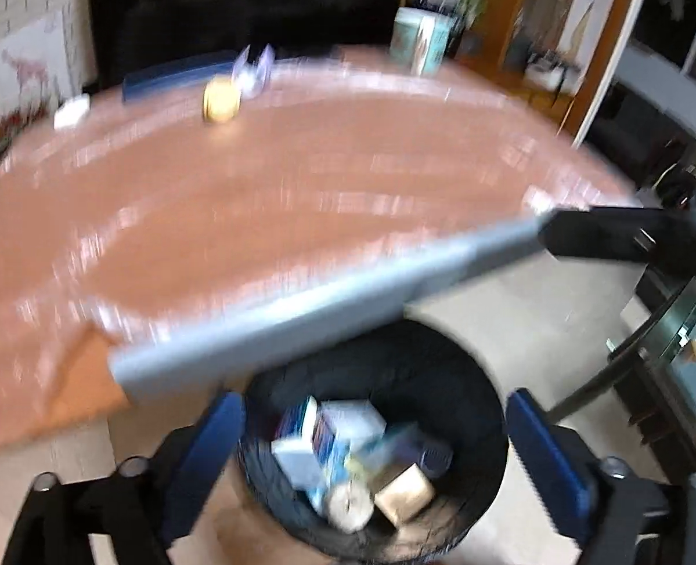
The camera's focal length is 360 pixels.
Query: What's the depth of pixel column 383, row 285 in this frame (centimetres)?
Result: Roughly 17.3 centimetres.
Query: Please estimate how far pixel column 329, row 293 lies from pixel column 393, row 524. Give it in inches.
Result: The distance is about 11.5 inches.
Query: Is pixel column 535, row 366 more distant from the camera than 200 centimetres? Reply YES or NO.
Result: NO.
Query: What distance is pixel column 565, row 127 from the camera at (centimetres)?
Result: 199.2 centimetres, roughly.
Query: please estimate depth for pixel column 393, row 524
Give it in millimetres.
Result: Somewhere near 308 millimetres.
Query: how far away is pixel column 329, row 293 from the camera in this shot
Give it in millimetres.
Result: Approximately 163 millimetres.
